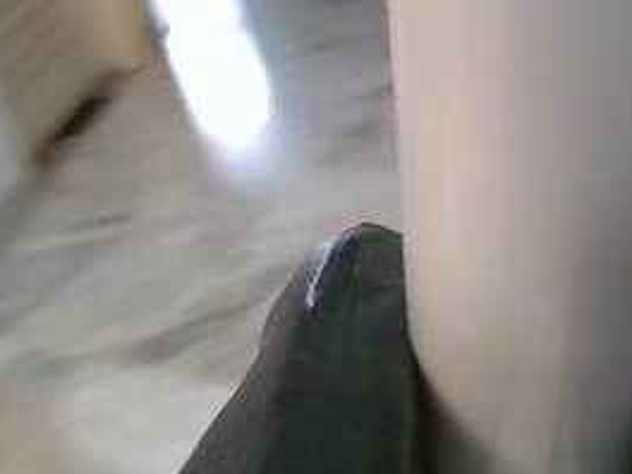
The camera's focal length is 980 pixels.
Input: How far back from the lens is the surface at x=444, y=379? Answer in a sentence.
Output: That's 74 millimetres.
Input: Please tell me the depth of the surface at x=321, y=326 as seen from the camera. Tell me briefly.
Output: About 72 millimetres from the camera.
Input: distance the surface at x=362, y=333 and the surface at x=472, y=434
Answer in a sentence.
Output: It comes to 13 millimetres.
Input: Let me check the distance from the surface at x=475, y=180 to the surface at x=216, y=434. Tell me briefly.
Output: Around 25 millimetres.
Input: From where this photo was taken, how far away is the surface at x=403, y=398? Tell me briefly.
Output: Roughly 68 millimetres from the viewpoint.
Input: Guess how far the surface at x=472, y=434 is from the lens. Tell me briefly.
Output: 76 millimetres.
